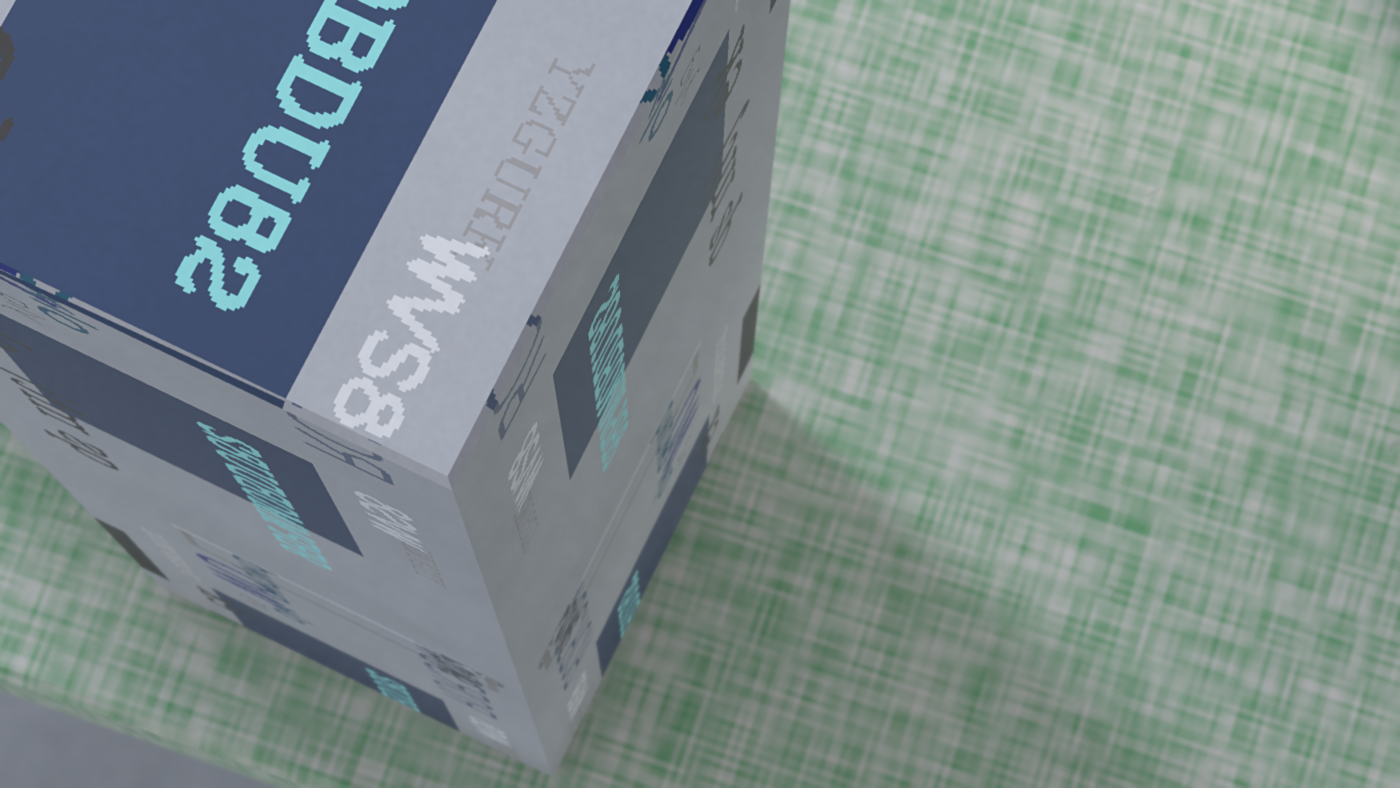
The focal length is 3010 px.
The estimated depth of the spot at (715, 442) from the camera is 19 inches.
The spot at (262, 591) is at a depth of 16 inches.
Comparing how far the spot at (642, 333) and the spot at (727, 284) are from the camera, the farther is the spot at (727, 284).
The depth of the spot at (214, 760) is 19 inches.
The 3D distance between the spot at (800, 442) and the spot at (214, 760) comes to 4 inches.
